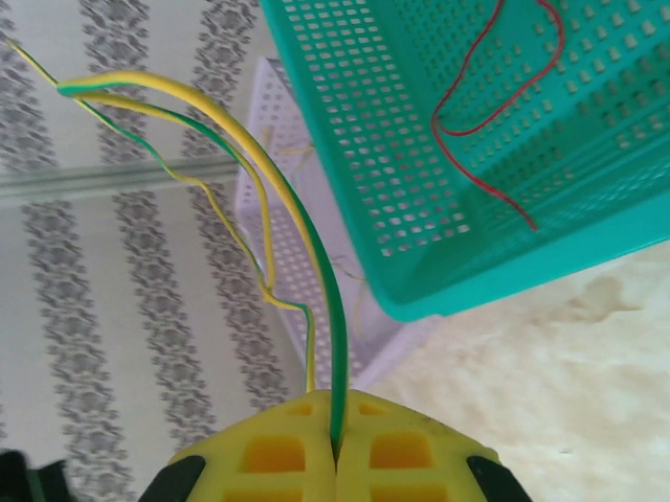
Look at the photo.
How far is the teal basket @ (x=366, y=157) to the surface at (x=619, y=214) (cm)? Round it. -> Straight line: 20 centimetres.
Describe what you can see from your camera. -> Yellow gripper fingers hold green-and-yellow striped wires near a teal basket with a red wire in it and a pale lilac basket, with patterned grey and white panels behind.
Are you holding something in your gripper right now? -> Yes, striped wire
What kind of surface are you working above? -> A pale, mottled surface
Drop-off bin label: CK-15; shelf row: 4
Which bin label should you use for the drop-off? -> CK-15
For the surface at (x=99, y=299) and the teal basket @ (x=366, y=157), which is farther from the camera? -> The surface at (x=99, y=299) is deeper.
